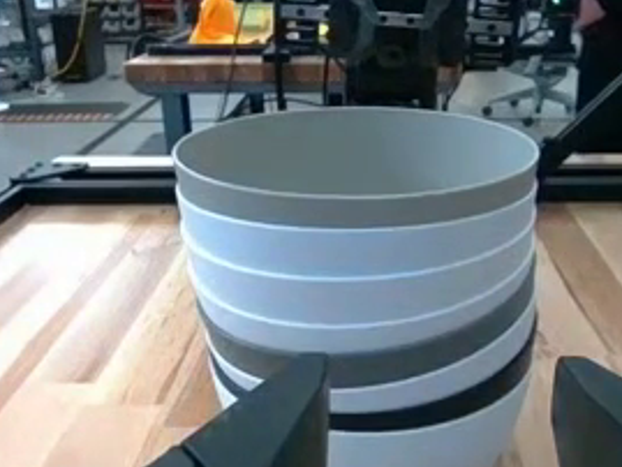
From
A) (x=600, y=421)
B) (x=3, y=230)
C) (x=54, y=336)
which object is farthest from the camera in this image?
(x=3, y=230)

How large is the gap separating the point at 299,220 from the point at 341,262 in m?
0.022

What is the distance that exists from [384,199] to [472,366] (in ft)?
0.305

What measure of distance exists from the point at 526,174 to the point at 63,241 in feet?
1.619

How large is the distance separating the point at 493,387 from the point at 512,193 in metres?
0.090

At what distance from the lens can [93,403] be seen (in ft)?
1.442

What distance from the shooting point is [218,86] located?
5.742 ft

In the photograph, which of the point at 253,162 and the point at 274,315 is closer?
the point at 274,315

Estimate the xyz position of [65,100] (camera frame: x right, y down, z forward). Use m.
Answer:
(-1.717, -0.937, 5.531)

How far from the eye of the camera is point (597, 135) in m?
0.750

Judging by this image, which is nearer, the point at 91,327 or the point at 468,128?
the point at 468,128

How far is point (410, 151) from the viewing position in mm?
392

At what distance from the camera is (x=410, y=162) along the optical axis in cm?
39.4

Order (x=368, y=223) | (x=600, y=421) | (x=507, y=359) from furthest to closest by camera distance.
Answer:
(x=507, y=359), (x=368, y=223), (x=600, y=421)

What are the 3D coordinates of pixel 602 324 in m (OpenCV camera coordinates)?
(0.200, 0.062, 0.494)

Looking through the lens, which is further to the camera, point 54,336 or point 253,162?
point 54,336

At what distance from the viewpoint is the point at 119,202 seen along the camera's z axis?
0.784 metres

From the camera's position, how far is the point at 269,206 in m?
0.272

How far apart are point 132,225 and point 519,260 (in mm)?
477

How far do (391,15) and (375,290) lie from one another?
307 mm

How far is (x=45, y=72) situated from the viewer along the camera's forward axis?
19.507 ft

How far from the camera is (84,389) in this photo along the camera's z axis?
45.4 cm

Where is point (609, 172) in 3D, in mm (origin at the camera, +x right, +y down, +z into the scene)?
(316, -65, 768)
